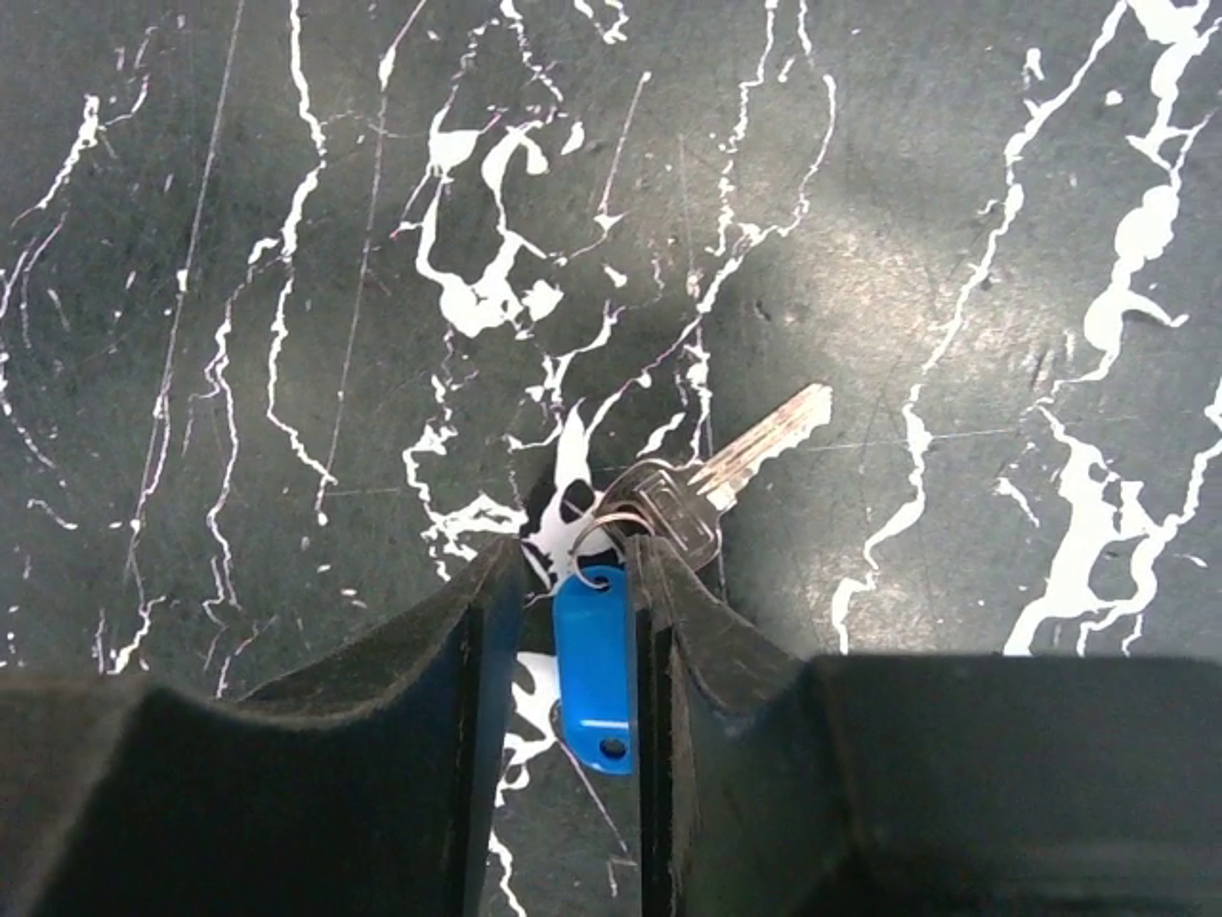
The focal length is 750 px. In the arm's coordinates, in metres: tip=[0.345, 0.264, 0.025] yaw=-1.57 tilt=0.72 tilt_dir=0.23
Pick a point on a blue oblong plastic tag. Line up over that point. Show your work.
Blue oblong plastic tag: pixel (587, 616)
Going straight down, the gripper lands at: (581, 537)
Offset right in the picture: about 0.002 m
Offset up in the picture: about -0.015 m
Picture right, in the arm's axes = (cos(yaw), sin(yaw)) = (cos(-1.57), sin(-1.57)) = (0.001, -1.000)
Picture up, in the arm's axes = (-sin(yaw), cos(yaw)) = (1.000, 0.001)
Move = offset right * picture right + offset up * picture up = 0.002 * (0.001, -1.000) + (-0.015) * (1.000, 0.001) = (-0.015, -0.002) m
New position = tip + move = (0.345, 0.264) + (-0.015, -0.002) = (0.330, 0.262) m
Distance to move = sqrt((-0.015)^2 + (-0.002)^2) = 0.015 m
Lined up already (within 0.02 m)? 0.015 < 0.02, so yes
